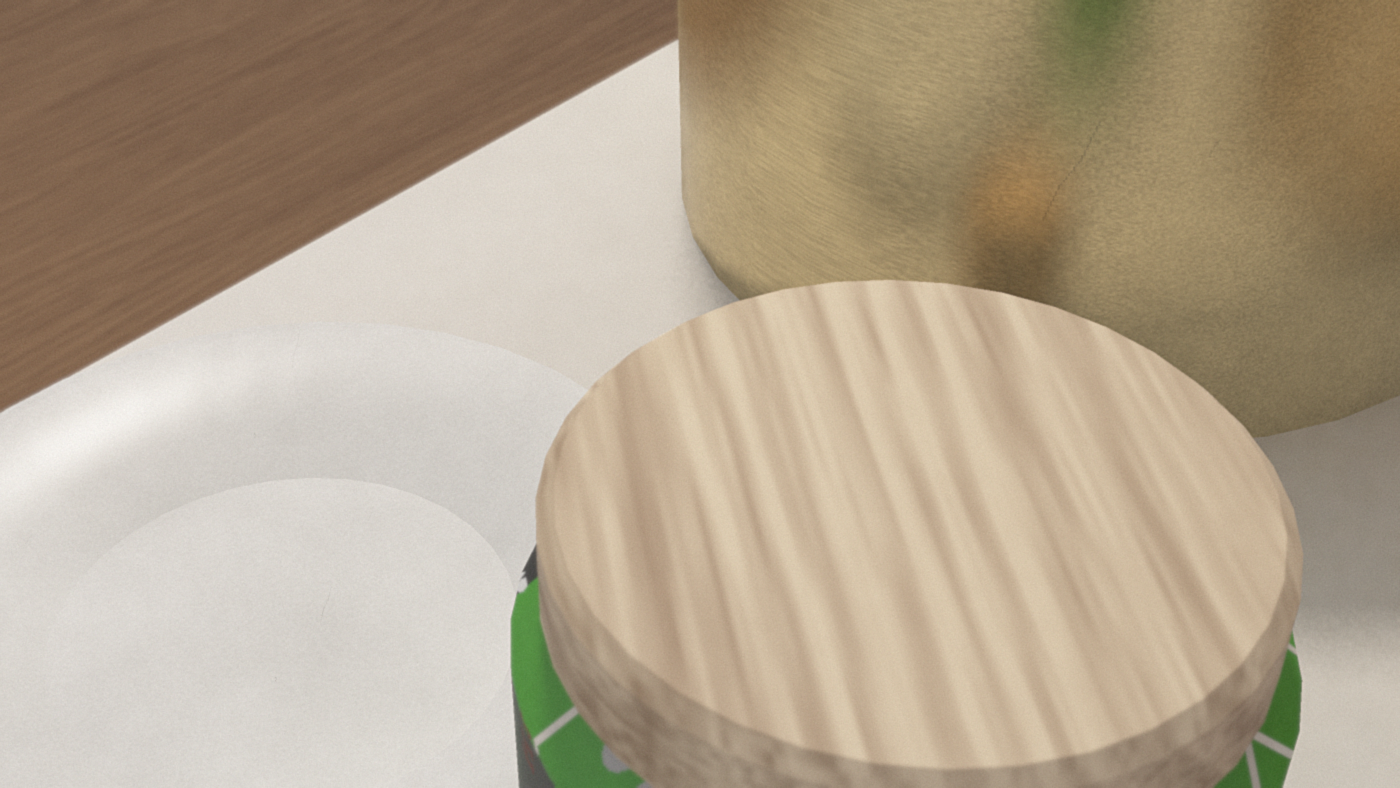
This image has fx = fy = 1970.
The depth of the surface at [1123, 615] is 19.2 centimeters.
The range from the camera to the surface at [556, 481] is 20.6 centimeters.
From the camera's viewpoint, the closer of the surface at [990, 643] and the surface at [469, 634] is the surface at [990, 643].
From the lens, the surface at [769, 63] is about 39.0 centimeters away.
